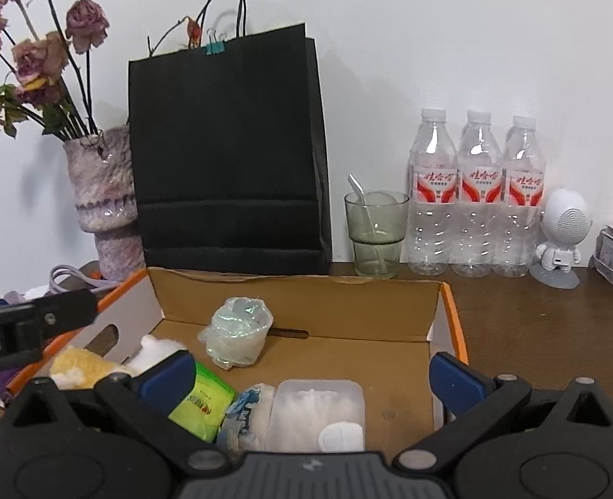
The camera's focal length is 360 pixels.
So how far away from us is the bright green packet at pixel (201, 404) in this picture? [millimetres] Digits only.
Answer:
244
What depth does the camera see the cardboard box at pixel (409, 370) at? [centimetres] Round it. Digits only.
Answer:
30
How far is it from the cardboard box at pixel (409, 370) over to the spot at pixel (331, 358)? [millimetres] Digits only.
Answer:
75
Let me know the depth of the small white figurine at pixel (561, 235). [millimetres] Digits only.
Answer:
395
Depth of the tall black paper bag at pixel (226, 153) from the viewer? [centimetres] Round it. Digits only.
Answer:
40
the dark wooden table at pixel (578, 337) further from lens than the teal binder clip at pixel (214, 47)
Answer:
Nope
